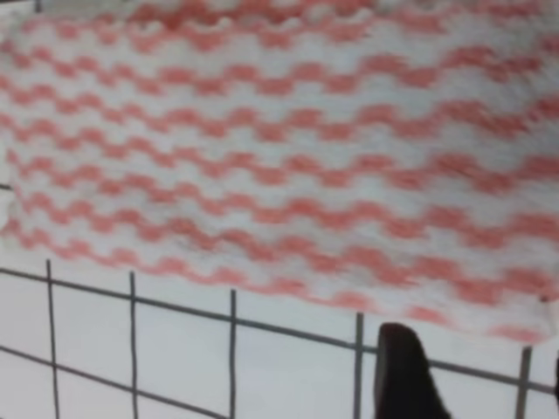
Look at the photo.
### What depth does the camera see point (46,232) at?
22.6 cm.

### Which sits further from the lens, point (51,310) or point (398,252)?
Point (51,310).

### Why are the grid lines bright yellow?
They aren't; they're dark.

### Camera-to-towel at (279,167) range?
16.5 cm.

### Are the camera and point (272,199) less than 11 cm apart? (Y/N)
N.

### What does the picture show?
A white cloth with wavy red stripes lies on a white surface with a dark grid, with dark gripper tips at the edge of the view.

